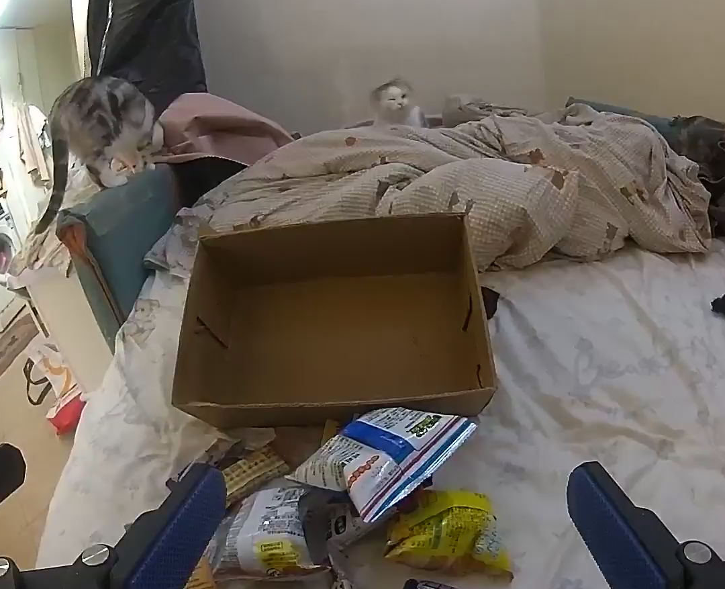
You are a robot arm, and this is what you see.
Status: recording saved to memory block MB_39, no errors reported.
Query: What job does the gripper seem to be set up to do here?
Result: Probably packing snacks into a box
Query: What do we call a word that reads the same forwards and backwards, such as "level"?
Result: It is called a palindrome.
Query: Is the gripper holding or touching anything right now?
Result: No, the gripper's jaws are open and nothing is between them that it appears to be holding.
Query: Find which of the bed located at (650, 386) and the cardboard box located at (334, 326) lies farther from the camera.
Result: The cardboard box.
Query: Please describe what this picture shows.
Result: An open, empty cardboard box sits on a bed with several snack packets in front of it, while two cats are near the rumpled bedding behind and the gripper's jaws show at the bottom.
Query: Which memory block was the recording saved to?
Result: MB_39
